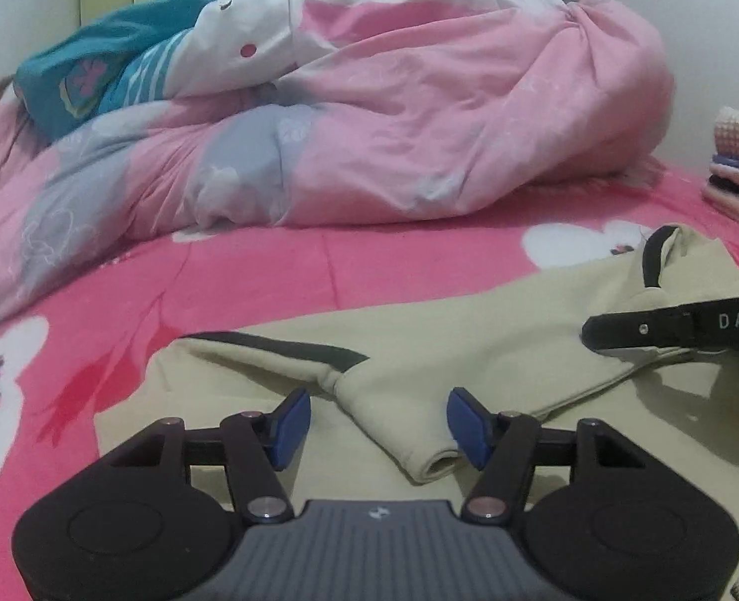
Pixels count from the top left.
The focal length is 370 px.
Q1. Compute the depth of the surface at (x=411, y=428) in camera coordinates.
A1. 13 cm

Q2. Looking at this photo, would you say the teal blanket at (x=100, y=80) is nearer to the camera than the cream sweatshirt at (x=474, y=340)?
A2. Nope

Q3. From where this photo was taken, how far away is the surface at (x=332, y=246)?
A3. 30 cm

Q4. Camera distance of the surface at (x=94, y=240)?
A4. 32 cm

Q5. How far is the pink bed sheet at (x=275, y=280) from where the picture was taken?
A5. 27 cm

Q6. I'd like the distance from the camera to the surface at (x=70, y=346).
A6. 22 cm

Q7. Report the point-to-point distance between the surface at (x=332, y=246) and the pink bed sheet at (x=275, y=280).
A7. 6 cm

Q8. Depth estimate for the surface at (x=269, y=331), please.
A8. 19 cm

